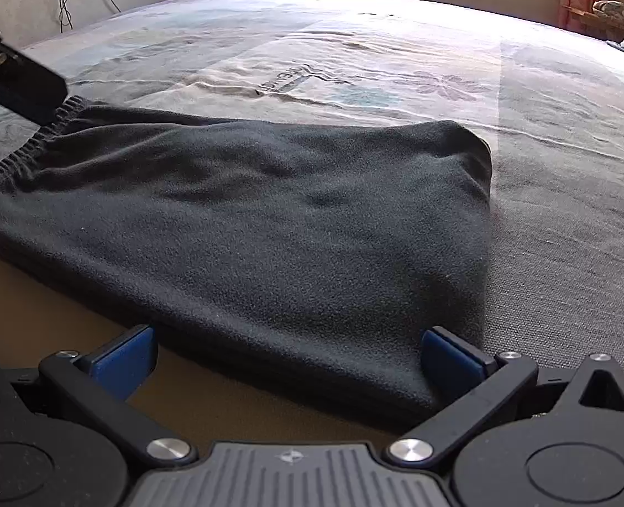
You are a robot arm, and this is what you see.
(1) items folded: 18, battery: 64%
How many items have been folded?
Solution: 18 items have been folded.
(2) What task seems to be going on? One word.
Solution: Folding
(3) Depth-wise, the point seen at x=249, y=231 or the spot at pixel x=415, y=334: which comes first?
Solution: the spot at pixel x=415, y=334
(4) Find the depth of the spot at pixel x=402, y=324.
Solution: 0.152 m
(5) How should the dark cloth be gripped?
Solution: Pinch it gently by an edge and move it slowly so it doesn't bunch up.
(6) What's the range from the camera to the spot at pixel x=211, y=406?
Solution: 0.146 m
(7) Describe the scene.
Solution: A dark grey piece of fabric with a gathered edge lies on a pale, patterned sheet. A black gripper with blue pads is in the foreground at the cloth's near edge, and part of another dark device shows at the left.
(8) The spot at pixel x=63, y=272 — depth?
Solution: 0.173 m
